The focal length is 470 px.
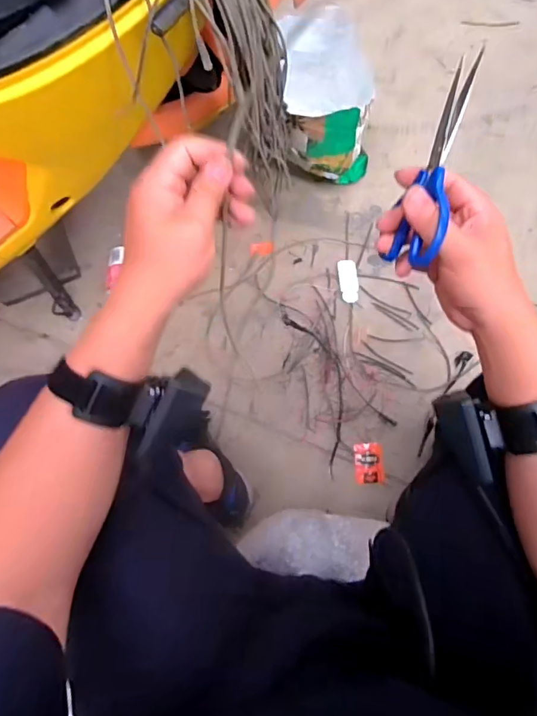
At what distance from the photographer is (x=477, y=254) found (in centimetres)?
32.1

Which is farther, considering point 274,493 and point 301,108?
point 301,108

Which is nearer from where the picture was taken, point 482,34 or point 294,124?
point 294,124

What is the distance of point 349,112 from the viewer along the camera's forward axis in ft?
2.518

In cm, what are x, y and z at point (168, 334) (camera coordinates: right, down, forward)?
(-19.3, -4.9, 93.9)

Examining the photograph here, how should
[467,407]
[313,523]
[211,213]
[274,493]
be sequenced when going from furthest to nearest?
[274,493] → [313,523] → [467,407] → [211,213]

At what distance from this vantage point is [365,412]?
90.6 cm

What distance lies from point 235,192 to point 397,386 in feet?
2.154

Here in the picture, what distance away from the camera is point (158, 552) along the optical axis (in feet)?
1.340

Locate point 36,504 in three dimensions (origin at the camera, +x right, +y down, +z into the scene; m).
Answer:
(-0.153, 0.095, 0.335)

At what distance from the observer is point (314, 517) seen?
672 mm

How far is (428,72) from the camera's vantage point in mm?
1070

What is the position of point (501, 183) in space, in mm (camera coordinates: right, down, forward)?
(523, -393, 1001)

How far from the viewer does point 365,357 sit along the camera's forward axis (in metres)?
0.930

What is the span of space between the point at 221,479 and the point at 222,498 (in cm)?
3.8

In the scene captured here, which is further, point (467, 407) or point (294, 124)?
point (294, 124)

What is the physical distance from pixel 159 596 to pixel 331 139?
2.408 feet

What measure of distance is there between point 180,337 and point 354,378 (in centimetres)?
35.0

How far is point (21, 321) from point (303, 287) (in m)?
0.584

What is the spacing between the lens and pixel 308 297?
0.957m

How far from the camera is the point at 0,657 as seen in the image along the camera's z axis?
0.306 meters

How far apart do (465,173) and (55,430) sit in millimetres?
1018

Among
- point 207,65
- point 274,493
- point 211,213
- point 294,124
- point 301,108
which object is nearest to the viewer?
point 211,213
